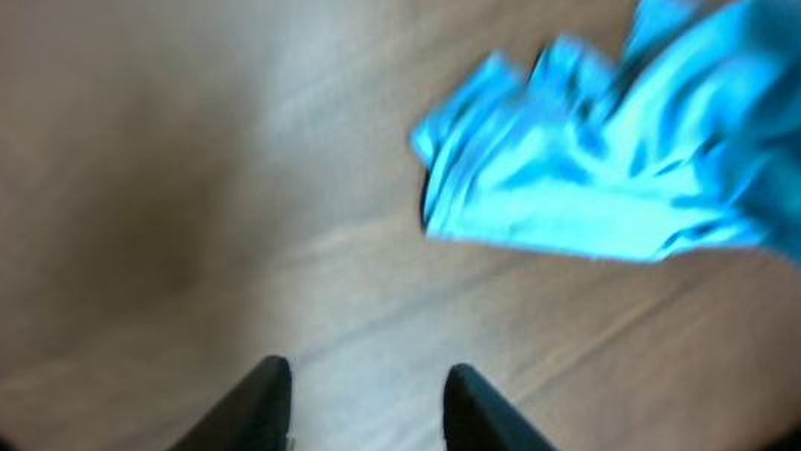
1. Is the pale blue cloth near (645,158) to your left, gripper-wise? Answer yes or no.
no
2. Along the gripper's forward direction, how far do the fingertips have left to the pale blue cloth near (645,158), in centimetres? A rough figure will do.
25 cm from the fingertips.
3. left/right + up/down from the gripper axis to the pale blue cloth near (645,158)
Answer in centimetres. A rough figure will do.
The gripper should go 19 cm right and 4 cm down.
